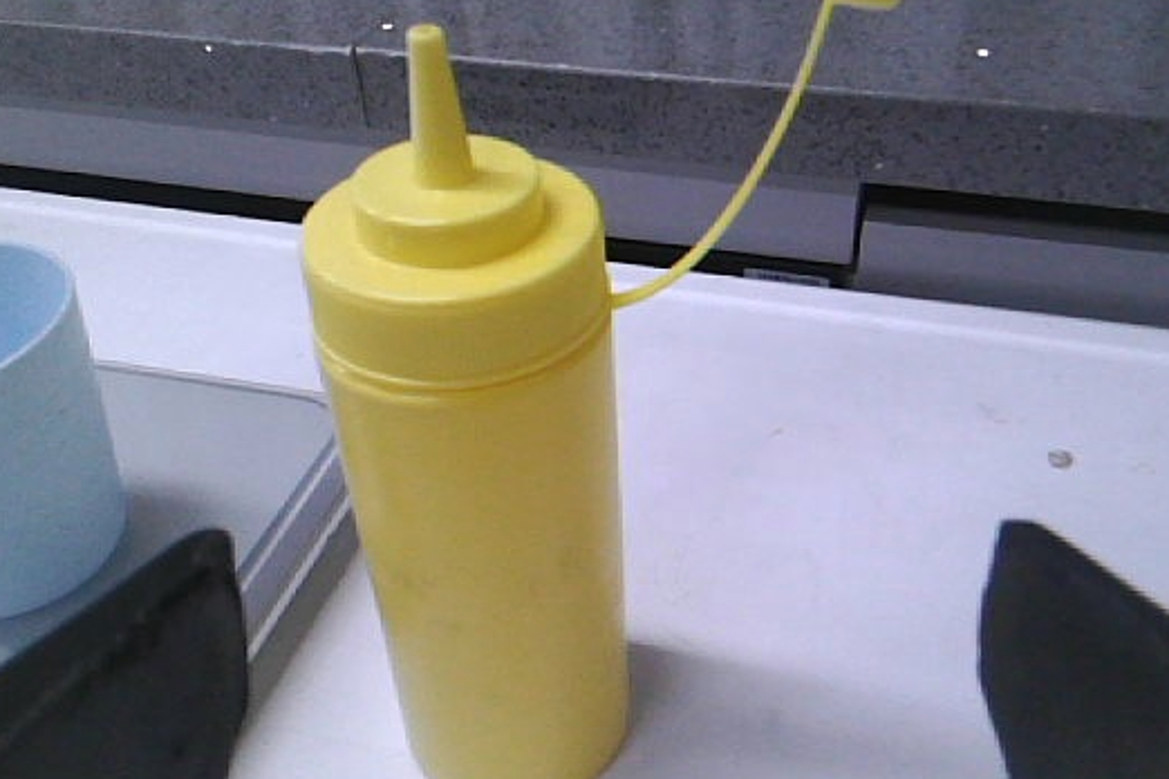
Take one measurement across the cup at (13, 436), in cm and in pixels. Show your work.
Real size: about 10.0 cm
Edge pixels: (13, 245), (13, 614)
Size in pixels = 614 - 245 = 369 px
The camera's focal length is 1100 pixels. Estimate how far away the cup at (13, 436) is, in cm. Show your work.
Depth = focal length * real size / size in pixels = 1100 * 10.0 / 369 = 29.8 cm
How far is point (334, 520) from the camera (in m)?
0.35
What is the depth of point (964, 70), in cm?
43.9
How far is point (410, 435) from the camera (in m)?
0.22
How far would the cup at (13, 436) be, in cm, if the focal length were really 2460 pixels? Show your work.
Depth = focal length * real size / size in pixels = 2460 * 10.0 / 369 = 66.7 cm
